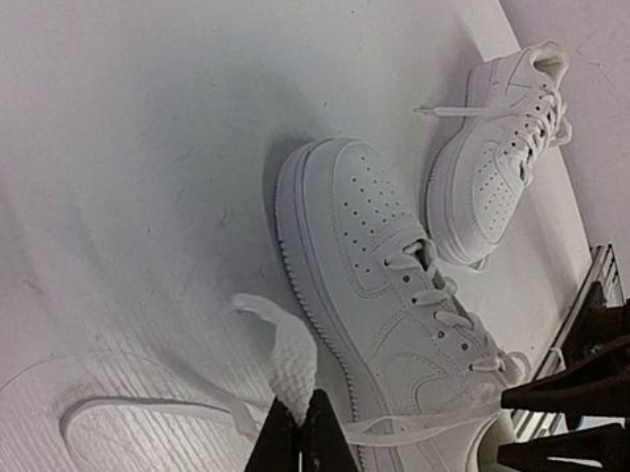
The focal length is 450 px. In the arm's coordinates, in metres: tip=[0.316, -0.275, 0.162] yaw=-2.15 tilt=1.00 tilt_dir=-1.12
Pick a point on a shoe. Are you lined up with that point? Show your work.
Shoe: pixel (515, 111)
Where the gripper would land if lowered straight down: (119, 357)
Offset right in the picture: about 0.306 m
Offset up in the picture: about 0.210 m
Picture right, in the arm's axes = (cos(yaw), sin(yaw)) = (cos(-2.15), sin(-2.15)) = (-0.547, -0.837)
Picture up, in the arm's axes = (-sin(yaw), cos(yaw)) = (0.837, -0.547)
Move = offset right * picture right + offset up * picture up = 0.306 * (-0.547, -0.837) + 0.210 * (0.837, -0.547) = (0.008, -0.371) m
Goal = tip + move = (0.316, -0.275) + (0.008, -0.371) = (0.324, -0.646) m
Distance to move = sqrt(0.008^2 + (-0.371)^2) = 0.371 m
Lined up (within 0.02 m)? 0.371 >= 0.02, so no
